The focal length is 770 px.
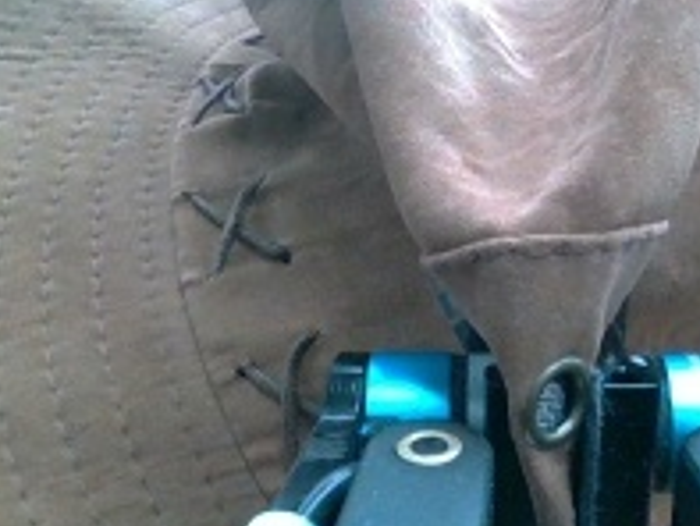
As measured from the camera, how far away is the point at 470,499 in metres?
0.068

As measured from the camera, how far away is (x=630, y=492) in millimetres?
86

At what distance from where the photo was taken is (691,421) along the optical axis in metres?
0.080

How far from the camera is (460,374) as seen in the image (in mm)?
88

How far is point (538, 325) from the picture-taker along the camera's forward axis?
0.271 feet

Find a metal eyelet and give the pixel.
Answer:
[556,399]

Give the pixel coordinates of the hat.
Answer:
(548,133)

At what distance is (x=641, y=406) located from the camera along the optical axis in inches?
3.30
